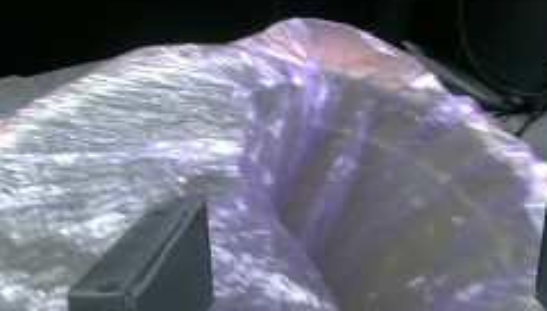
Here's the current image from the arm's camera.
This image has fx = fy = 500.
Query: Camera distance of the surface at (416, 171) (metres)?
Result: 0.214
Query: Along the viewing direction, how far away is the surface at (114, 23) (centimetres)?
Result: 136.3
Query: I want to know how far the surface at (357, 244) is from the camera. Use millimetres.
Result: 239
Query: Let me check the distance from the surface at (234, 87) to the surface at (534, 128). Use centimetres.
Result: 165.0
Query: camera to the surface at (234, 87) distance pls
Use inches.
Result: 8.1
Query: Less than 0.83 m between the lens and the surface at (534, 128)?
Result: no
